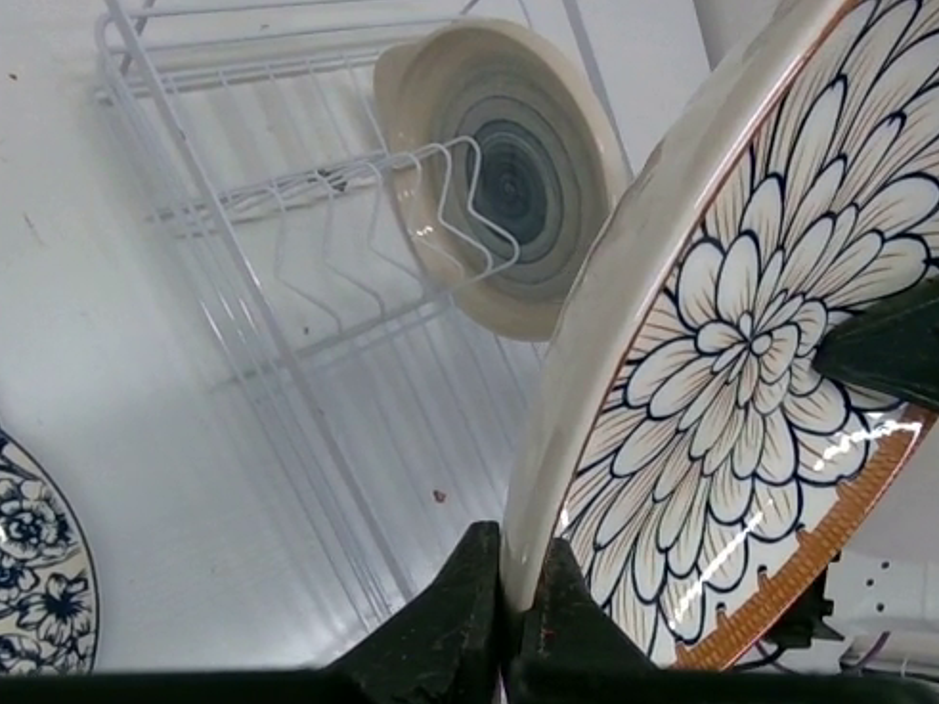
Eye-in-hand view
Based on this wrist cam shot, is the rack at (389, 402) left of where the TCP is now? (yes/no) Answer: Yes
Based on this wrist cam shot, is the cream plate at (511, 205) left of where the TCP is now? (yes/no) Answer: Yes
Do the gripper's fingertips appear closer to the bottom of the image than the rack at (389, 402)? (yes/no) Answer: Yes
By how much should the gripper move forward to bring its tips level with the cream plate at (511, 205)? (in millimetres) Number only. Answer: 332
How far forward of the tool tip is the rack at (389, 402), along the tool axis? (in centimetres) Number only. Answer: 26.9
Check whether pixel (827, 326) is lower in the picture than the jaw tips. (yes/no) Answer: No
